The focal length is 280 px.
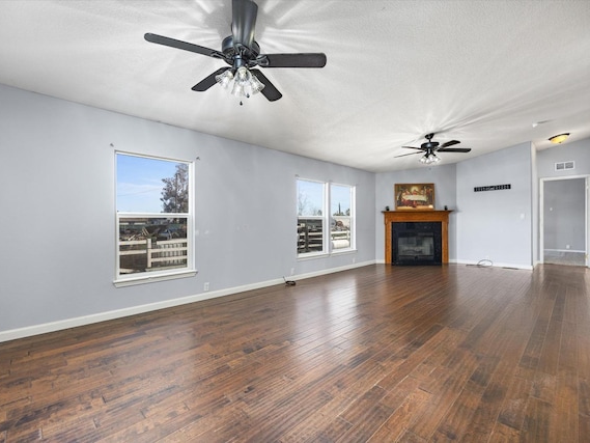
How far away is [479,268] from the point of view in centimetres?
688

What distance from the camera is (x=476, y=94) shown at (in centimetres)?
356

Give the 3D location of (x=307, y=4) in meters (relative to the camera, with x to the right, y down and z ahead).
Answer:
(0.09, -1.54, 2.01)

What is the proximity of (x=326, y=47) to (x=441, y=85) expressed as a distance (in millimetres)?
1612

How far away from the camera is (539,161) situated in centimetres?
737

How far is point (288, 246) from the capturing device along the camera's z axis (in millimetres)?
5777

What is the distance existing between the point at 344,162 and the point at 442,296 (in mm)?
3802

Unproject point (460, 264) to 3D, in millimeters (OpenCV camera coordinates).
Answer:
(4475, 1142, 7540)

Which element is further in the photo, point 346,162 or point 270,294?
point 346,162

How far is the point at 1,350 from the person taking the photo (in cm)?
277

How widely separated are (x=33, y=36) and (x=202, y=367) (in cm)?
296

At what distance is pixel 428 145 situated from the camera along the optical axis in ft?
17.0

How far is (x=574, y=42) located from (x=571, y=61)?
50 centimetres

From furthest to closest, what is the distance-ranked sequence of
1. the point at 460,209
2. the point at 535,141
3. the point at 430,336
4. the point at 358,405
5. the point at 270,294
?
the point at 460,209, the point at 535,141, the point at 270,294, the point at 430,336, the point at 358,405

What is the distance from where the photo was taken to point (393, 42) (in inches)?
96.5

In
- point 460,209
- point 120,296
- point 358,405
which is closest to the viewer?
point 358,405

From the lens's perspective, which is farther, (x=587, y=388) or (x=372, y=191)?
(x=372, y=191)

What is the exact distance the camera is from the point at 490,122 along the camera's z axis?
187 inches

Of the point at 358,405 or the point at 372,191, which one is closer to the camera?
the point at 358,405

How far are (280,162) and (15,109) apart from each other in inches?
148

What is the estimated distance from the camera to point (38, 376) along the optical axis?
2.29 metres

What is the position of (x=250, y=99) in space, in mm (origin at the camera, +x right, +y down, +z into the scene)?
(-529, -1462, 3388)

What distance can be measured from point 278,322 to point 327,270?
3341mm
